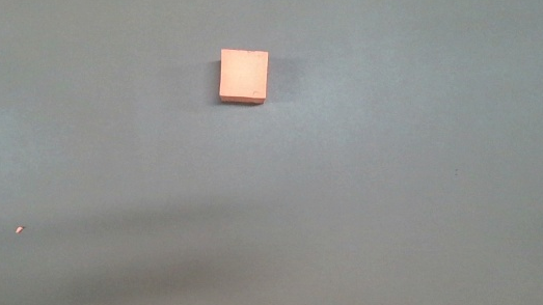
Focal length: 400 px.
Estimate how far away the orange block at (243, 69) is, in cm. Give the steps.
Real span ~ 6.5 cm
Edge pixels: (242, 101), (245, 50)
Span in pixels = sqrt((245 - 242)**2 + (101 - 50)**2) = 51 px
Distance from the camera = focal length * real span / span in pixels = 400 * 6.5 / 51 = 51.0 cm
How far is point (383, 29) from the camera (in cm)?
56.7
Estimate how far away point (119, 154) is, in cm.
60.0
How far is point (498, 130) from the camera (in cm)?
58.9
